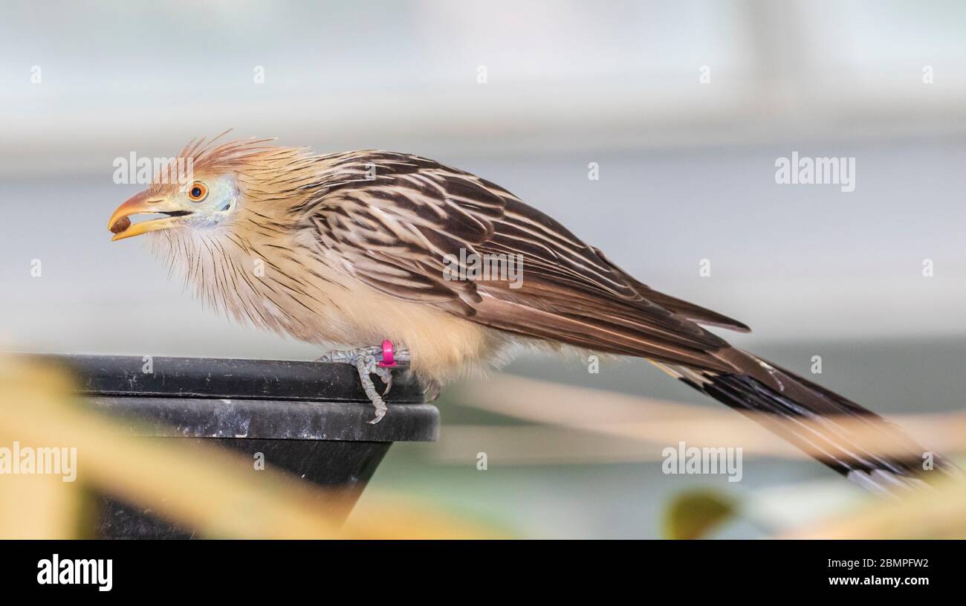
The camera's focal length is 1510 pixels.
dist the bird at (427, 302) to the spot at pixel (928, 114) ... 384 mm.
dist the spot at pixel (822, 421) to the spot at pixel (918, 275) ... 325 mm.
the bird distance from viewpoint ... 580 mm.
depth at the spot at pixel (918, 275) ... 852 mm.
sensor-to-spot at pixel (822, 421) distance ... 556 mm.
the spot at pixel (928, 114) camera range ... 834 mm.
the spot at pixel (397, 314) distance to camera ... 580 mm.
